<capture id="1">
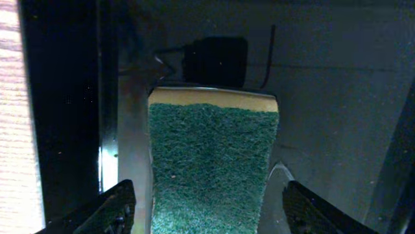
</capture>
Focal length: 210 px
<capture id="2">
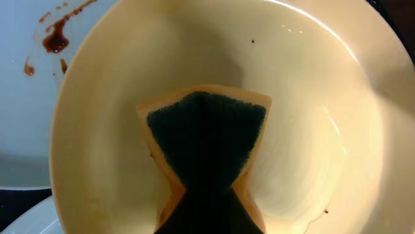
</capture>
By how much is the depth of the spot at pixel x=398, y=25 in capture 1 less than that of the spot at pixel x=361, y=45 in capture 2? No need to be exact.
2 cm
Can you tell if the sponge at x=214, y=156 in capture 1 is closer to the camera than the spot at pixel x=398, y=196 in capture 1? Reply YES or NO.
YES
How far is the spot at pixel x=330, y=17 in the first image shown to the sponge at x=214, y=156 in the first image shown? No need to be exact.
9 cm
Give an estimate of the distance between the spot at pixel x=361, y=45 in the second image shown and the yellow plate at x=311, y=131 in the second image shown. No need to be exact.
6 cm
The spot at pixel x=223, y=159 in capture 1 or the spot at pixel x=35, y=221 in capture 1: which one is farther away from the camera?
the spot at pixel x=35, y=221 in capture 1
